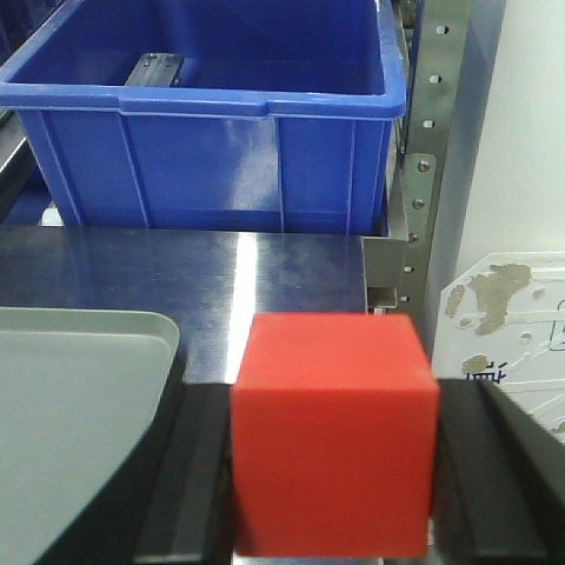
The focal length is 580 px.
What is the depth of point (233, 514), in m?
0.090
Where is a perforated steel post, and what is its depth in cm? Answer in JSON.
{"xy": [424, 165], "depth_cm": 66.5}
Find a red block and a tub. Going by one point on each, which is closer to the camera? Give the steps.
Red block: pixel (336, 430), depth ≈ 8.6 cm
Tub: pixel (206, 134), depth ≈ 50.3 cm
Comparison: 8.6 < 50.3
Closer: red block
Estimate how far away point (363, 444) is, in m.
0.087
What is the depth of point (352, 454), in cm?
8.7
